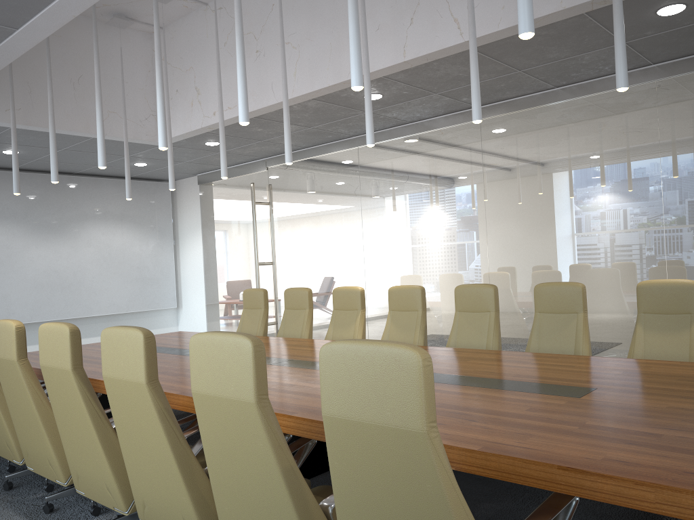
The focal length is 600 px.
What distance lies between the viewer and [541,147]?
693 cm

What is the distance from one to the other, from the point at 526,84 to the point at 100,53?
5.35m

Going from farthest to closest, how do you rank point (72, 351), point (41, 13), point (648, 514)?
point (41, 13)
point (648, 514)
point (72, 351)

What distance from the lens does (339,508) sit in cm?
215

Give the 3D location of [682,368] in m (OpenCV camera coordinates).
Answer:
(2.08, 0.67, 3.72)

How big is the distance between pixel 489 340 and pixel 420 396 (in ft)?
12.3

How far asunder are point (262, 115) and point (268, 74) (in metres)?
0.61

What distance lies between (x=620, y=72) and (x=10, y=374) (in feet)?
14.4

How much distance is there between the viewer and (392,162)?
8.36 m

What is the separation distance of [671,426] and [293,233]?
7629 millimetres

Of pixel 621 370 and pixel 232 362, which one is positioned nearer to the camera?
pixel 232 362

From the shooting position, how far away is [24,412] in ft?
13.5

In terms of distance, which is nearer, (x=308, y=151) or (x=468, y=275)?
(x=468, y=275)

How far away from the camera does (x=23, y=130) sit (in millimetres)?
7338

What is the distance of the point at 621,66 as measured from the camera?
3652 millimetres

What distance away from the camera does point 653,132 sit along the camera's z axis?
6.14 meters

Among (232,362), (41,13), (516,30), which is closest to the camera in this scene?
(232,362)

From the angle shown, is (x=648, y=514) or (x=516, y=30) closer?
(x=648, y=514)

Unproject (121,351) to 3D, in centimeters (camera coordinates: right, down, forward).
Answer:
(-112, 45, 298)

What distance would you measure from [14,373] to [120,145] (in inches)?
205

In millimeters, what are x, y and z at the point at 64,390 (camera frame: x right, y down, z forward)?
(-1656, 764, 3518)

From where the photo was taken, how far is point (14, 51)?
4774 millimetres

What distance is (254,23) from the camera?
6911mm
